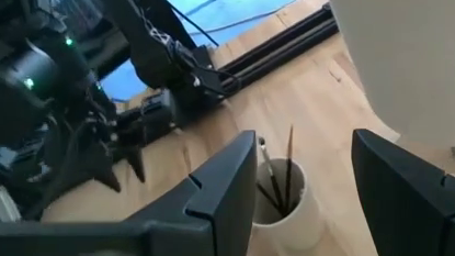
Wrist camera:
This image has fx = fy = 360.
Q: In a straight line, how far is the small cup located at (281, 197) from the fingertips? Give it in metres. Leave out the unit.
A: 0.343
